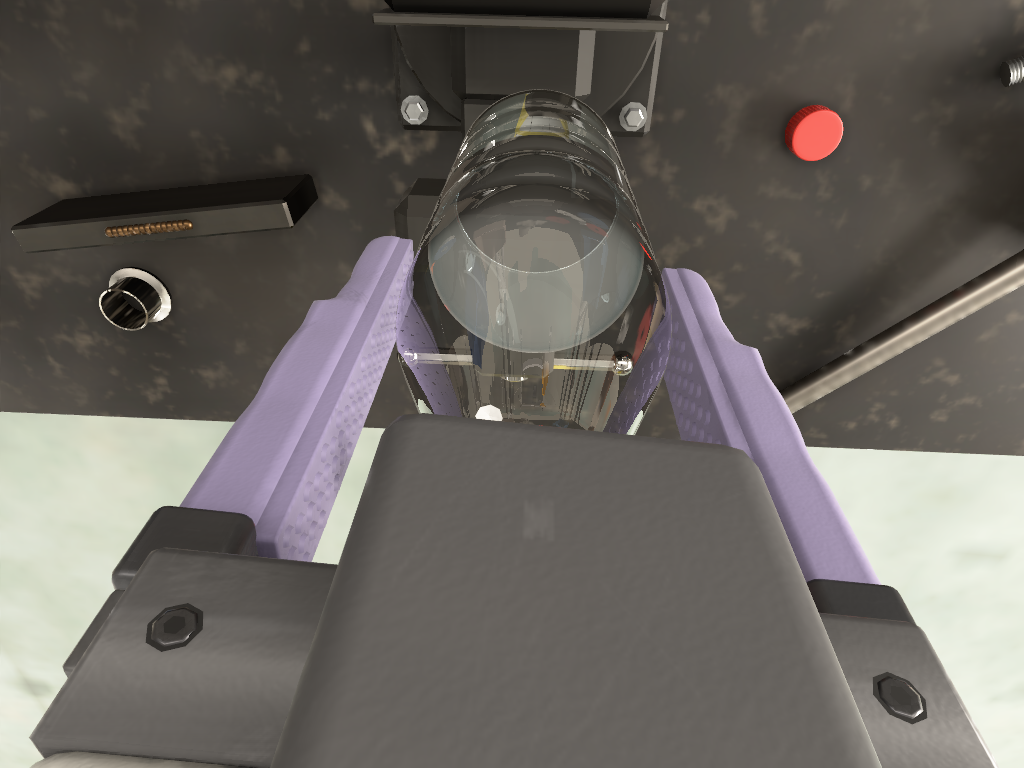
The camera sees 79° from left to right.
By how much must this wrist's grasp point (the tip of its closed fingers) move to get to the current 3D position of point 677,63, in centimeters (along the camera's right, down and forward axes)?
(10.2, -18.3, 24.2)

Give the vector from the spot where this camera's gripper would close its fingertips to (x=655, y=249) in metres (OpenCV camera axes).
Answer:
(0.105, -0.077, 0.316)

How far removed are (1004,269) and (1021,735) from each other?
7.718ft

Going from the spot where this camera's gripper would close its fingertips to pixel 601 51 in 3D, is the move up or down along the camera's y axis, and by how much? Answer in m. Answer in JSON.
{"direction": "up", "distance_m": 0.159}

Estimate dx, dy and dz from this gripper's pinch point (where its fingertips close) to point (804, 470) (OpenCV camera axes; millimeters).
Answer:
(41, 41, -67)

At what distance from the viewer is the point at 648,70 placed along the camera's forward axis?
0.372 meters

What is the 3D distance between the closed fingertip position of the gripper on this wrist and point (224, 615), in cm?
12.3

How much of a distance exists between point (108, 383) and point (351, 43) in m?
0.391

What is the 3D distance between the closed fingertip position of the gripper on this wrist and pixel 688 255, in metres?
0.351

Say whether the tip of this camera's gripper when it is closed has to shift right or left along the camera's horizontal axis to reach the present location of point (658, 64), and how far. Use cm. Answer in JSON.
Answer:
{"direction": "right", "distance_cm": 8.2}

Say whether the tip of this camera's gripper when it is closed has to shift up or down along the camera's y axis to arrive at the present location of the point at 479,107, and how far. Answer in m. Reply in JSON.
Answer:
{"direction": "up", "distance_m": 0.112}

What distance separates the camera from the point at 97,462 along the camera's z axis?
1480 millimetres

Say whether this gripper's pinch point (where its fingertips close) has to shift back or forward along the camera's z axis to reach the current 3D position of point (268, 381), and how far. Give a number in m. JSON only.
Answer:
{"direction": "back", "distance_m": 0.061}

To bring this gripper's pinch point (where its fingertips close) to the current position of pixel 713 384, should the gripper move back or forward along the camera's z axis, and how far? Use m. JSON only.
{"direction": "back", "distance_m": 0.048}

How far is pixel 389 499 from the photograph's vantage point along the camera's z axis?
0.043 m

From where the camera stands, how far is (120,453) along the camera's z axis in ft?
4.789

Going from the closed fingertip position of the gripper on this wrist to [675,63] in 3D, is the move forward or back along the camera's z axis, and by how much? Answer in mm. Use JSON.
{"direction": "forward", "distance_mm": 242}

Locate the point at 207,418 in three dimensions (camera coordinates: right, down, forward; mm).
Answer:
(-293, 33, 601)

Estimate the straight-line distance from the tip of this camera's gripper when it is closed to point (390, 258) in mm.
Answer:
39

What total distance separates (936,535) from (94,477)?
203.5 cm
